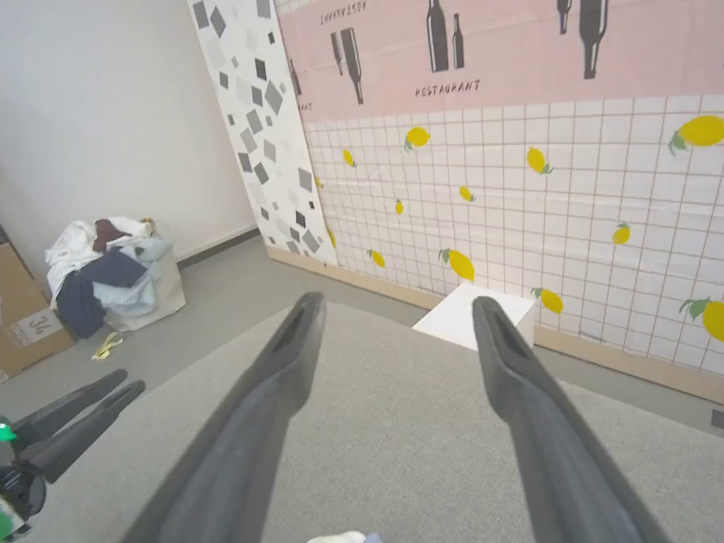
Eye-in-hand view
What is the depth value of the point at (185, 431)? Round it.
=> 0.47 meters.
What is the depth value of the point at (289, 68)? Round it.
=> 1.19 meters.
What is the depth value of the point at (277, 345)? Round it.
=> 0.09 meters.
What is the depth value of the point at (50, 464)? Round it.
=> 0.26 meters.
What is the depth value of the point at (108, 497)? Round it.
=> 0.42 meters.
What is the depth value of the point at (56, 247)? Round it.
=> 1.53 meters.
